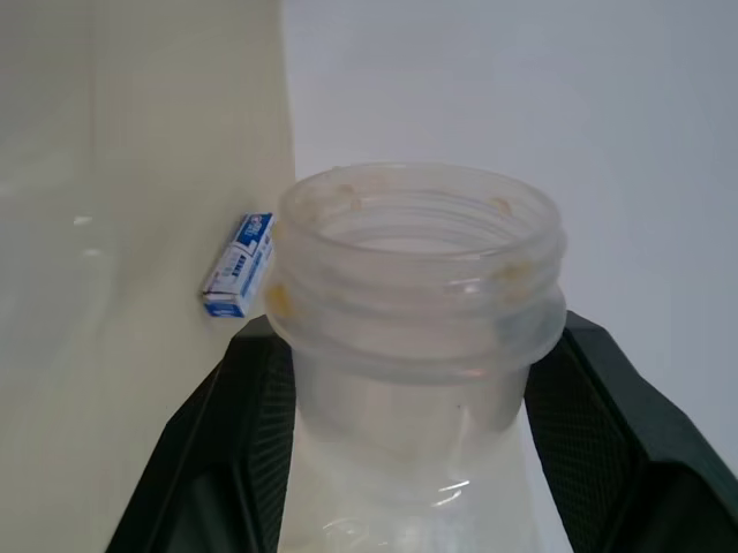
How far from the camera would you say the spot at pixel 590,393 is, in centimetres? Close to 6.4 centimetres.
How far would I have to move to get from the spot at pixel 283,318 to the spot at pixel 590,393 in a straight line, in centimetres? 4.8 centimetres or so.
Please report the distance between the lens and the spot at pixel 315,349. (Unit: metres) It's about 0.072 metres away.
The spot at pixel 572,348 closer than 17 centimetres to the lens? yes
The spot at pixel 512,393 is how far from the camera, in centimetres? That's 8.0 centimetres.
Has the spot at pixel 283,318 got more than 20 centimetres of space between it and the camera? no
